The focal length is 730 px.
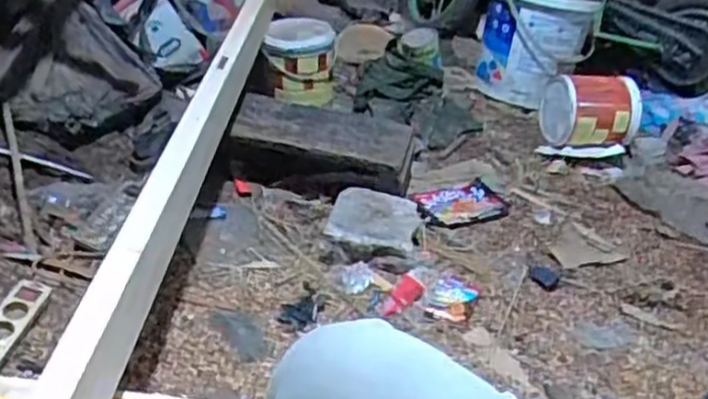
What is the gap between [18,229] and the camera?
4.541 ft

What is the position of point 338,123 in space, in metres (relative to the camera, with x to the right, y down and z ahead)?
(-0.034, -0.168, 1.627)

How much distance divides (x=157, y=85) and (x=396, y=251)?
2.503 feet

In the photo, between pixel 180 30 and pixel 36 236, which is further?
pixel 180 30

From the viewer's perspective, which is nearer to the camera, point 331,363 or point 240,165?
point 331,363

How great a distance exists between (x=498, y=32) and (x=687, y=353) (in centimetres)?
108.4

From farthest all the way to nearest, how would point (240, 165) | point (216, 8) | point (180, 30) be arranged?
point (216, 8) → point (180, 30) → point (240, 165)

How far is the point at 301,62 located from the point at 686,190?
102.1cm

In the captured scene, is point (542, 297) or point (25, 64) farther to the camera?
point (25, 64)

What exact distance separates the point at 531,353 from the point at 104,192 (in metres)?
0.889

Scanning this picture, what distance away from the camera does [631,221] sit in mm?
1680

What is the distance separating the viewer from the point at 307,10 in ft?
7.173

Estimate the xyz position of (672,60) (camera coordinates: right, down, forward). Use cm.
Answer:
(104.8, -45.8, 241.4)

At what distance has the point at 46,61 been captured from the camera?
1.645 meters

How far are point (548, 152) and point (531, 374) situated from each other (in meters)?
0.814

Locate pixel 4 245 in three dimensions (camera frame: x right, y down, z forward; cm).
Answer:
(-63.6, 8.4, 133.5)

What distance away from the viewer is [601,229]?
1638mm

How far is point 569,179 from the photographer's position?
1.810m

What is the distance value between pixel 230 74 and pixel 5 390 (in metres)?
0.724

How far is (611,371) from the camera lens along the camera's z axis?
4.120ft

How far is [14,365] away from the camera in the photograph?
3.614 feet

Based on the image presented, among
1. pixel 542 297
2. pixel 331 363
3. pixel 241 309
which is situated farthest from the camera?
pixel 542 297

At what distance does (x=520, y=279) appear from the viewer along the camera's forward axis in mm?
1448
